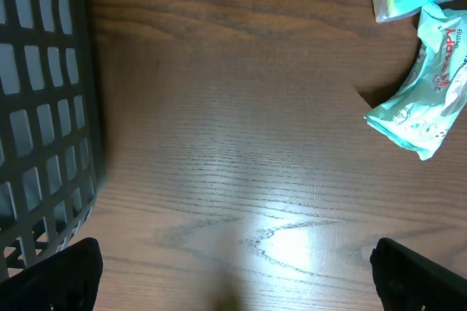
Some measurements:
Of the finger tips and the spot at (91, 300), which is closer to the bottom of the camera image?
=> The spot at (91, 300) is closer to the bottom edge than the finger tips.
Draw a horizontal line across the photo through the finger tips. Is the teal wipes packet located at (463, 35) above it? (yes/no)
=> Yes.
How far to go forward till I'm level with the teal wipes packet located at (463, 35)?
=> Estimated 144 mm.
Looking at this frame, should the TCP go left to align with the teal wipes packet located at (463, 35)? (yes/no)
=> No
